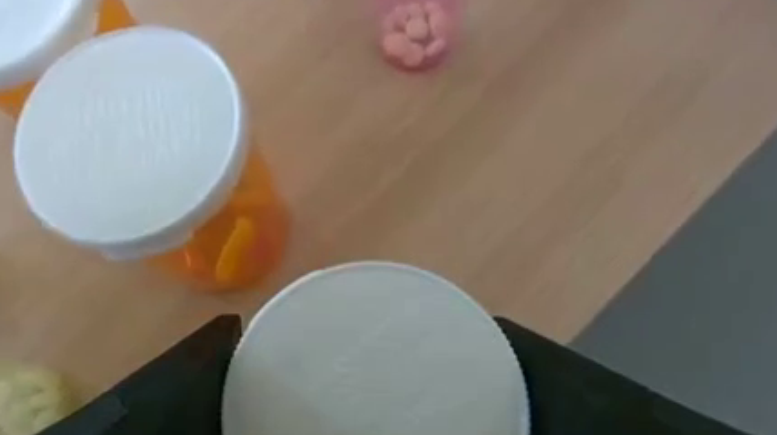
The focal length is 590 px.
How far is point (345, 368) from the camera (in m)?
0.10
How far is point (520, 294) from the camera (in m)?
0.16
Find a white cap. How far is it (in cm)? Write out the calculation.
Position in the image: (131, 125)
Opposite edges: (48, 225), (216, 57)
Span in the image = √((216 − 48)² + (225 − 57)²) = 238 px
Actual span ≈ 4.4 cm
Depth = focal length × actual span ÷ span in the image = 590 × 4.4 ÷ 238 = 10.9 cm
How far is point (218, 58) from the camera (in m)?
0.11
